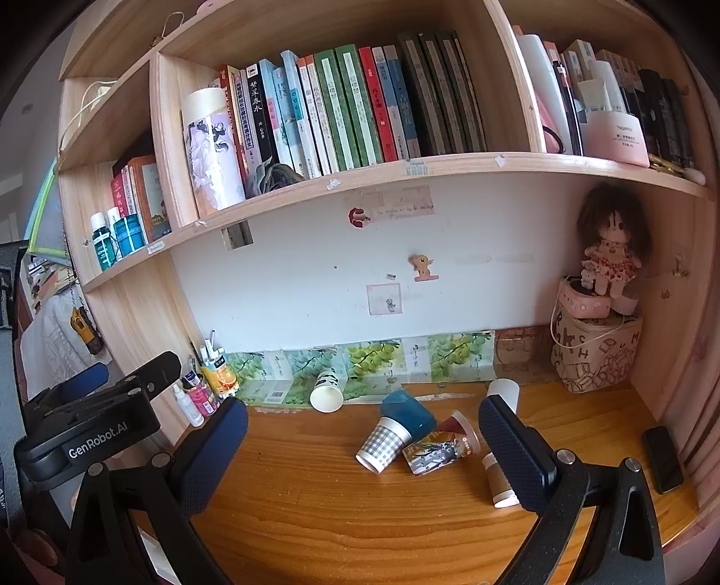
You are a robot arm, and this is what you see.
At which pixel can you see a brown cup, and how far away, in inches?
[498, 484], 13.1 in

Locate the blue cup and estimate the distance from the camera (inches).
[407, 411], 19.3 in

